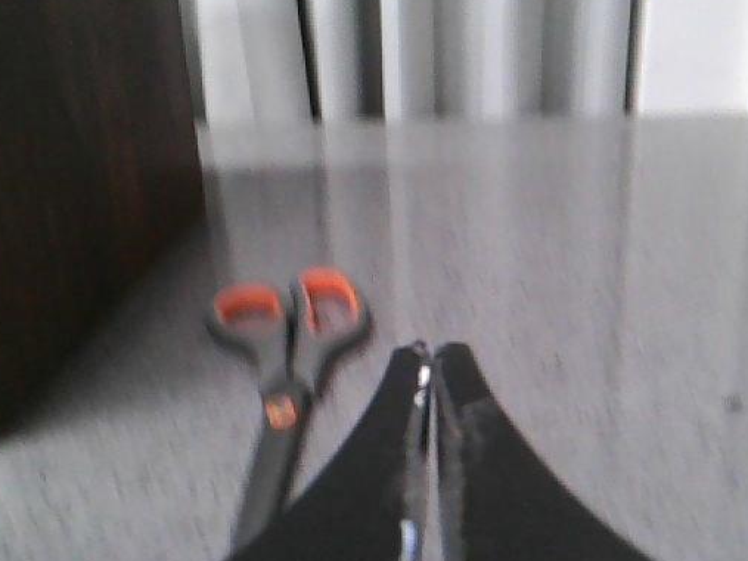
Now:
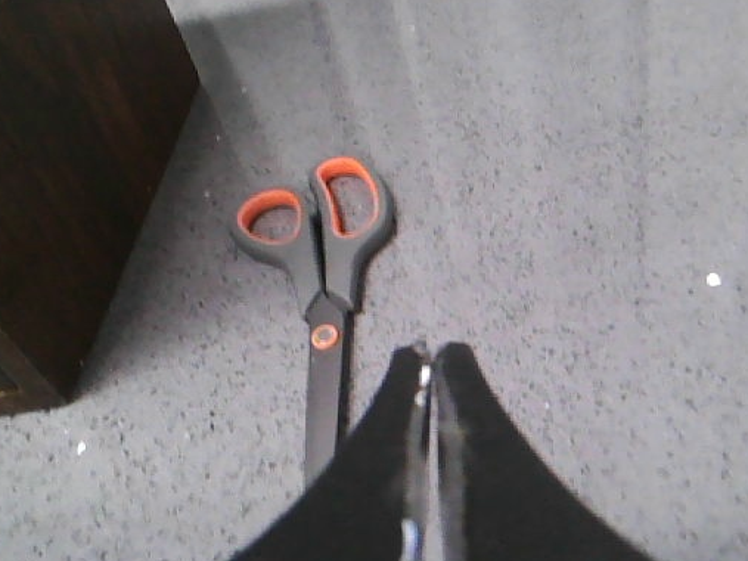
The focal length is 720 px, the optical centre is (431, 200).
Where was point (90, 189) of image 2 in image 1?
[84, 249]
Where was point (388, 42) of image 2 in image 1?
[387, 204]
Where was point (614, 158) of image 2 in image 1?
[587, 314]
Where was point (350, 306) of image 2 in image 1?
[312, 391]
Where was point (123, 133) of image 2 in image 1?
[127, 217]
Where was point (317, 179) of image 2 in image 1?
[300, 285]
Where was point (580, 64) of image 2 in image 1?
[561, 243]
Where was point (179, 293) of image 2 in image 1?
[138, 365]
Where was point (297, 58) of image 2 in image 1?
[299, 205]
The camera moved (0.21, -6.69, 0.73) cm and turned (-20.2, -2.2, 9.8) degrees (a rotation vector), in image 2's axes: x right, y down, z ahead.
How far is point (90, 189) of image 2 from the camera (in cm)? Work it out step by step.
In image 1: (84, 249)
Lens distortion: small
With the camera's turn undone = (84, 249) rotated by (20.2, 2.2, -9.8) degrees = (101, 50)
Disparity in y = 50 - 189 = -139 px
Pixels from centre = 50 - 200 = -150 px
Depth = (focal length * move down - pixels from centre * move ahead) / disparity = (720 * (-6.69) - (-150) * 0.73) / (-139) = (-4816.8 - (-109.5)) / (-139) = -4707.3 / (-139) = 33.9 cm
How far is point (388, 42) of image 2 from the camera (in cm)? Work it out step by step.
In image 1: (387, 204)
Lens distortion: small
With the camera's turn undone = (387, 204) rotated by (20.2, 2.2, -9.8) degrees = (392, -53)
Disparity in y = -53 - 42 = -95 px
Pixels from centre = -53 - 200 = -253 px
Depth = (focal length * move down - pixels from centre * move ahead) / disparity = (720 * (-6.69) - (-253) * 0.73) / (-95) = (-4816.8 - (-184.69)) / (-95) = -4632.11 / (-95) = 48.8 cm
